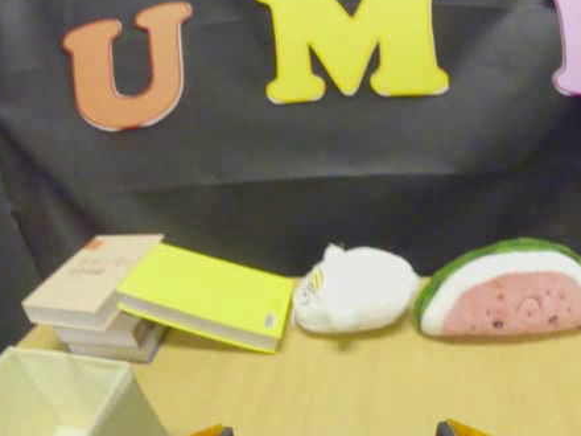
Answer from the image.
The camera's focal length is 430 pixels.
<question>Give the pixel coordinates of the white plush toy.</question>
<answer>(358, 288)</answer>
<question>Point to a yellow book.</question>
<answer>(210, 297)</answer>
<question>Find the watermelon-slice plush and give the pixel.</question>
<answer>(512, 288)</answer>
